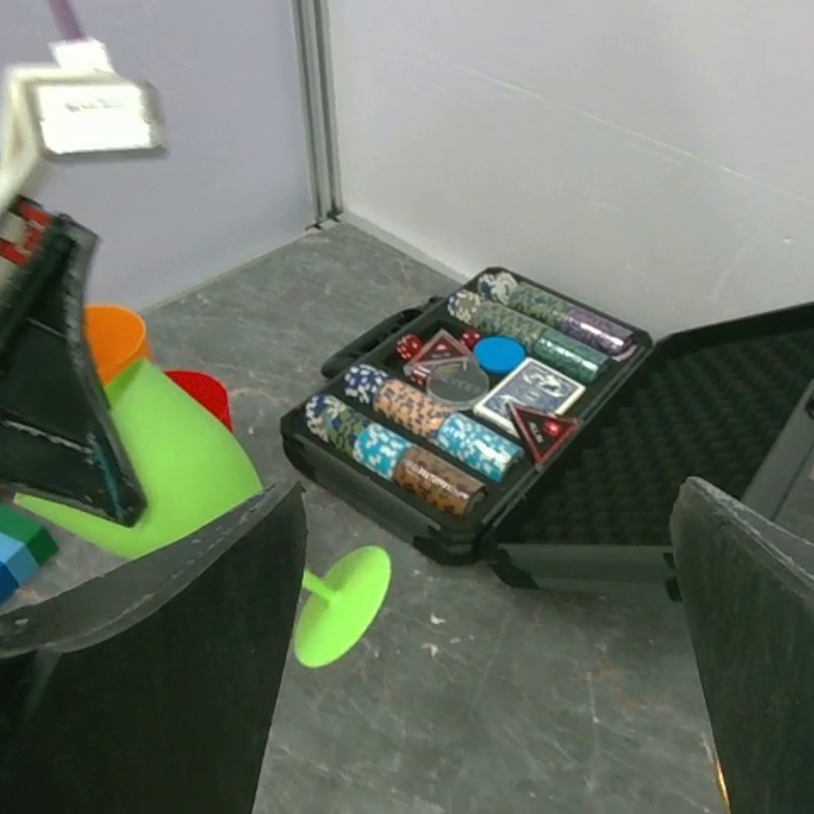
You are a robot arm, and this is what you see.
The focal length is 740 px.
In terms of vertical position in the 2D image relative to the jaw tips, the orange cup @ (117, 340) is further up.
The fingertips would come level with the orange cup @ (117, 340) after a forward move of 147 mm.
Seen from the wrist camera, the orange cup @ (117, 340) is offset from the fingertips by 167 mm left.
